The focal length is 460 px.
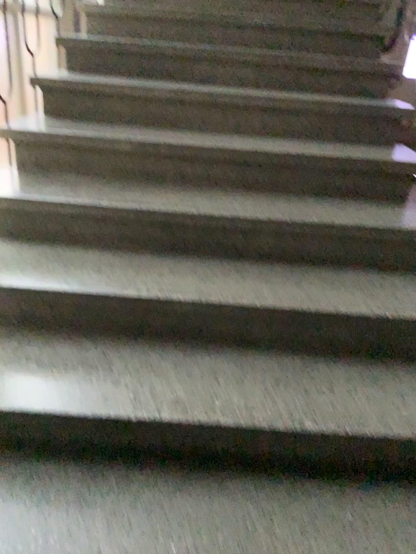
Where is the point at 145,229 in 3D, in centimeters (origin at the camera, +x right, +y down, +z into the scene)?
(-21, -14, 159)

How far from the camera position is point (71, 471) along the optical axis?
112 cm

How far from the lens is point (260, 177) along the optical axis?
70.1 inches

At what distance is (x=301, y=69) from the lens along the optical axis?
86.0 inches

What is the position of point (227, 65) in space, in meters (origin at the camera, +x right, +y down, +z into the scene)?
(0.10, -0.98, 2.20)

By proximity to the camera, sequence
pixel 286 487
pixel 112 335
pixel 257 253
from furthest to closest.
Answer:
pixel 257 253
pixel 112 335
pixel 286 487

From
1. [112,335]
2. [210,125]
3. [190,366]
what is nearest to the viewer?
[190,366]

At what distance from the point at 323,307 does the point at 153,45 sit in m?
1.57

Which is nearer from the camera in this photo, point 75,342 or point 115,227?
point 75,342

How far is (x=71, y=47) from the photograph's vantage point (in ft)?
7.24

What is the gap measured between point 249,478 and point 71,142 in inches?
52.2

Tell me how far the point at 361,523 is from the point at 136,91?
1.76 m

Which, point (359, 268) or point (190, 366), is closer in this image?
point (190, 366)

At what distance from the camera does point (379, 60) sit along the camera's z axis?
2.22 m

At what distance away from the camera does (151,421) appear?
3.72 feet

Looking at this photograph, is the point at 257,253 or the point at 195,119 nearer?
the point at 257,253

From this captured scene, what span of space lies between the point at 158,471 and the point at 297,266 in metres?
0.78

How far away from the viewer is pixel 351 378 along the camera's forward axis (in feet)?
4.20

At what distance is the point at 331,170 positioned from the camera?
1771mm

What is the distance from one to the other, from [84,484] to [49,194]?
37.0 inches

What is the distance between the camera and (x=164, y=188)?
1.71 meters

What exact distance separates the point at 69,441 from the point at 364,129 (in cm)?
166

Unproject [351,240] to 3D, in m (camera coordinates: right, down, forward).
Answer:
(0.48, -0.10, 1.56)
